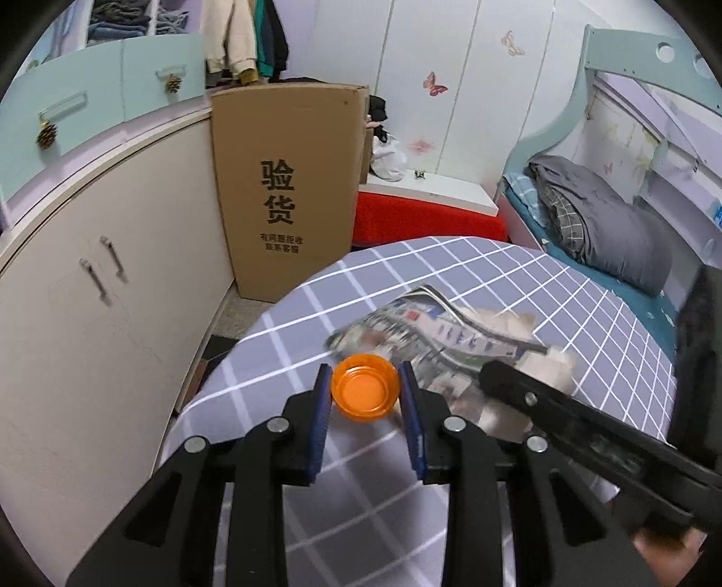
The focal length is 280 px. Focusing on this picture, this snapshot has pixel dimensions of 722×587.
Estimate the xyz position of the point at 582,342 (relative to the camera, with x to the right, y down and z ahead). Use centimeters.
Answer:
(22.2, 4.1, 21.5)

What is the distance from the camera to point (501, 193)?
4.409 feet

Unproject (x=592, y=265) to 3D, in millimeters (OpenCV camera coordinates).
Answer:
(949, -151, 853)

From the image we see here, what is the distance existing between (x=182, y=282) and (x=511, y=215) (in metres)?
1.453

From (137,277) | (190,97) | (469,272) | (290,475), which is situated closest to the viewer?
(290,475)

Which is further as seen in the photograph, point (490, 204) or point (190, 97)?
point (490, 204)

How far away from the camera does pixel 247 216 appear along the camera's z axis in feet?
2.763

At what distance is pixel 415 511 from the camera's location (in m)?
0.116

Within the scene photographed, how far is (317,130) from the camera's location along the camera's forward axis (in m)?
0.637

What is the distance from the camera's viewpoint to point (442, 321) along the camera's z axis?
18.9 centimetres

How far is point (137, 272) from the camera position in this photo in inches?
19.54

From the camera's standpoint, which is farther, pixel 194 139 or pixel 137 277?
pixel 194 139

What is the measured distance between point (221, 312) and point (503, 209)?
1.472m

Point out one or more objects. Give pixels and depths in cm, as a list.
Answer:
- checked table (518,267): 28.4 cm
- orange bottle cap (365,394): 11.3 cm
- tall cardboard box (289,190): 77.5 cm

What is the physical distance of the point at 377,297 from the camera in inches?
8.79

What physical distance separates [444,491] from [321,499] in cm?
6.8

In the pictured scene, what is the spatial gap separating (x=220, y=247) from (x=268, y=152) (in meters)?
0.412

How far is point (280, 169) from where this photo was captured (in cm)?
72.3
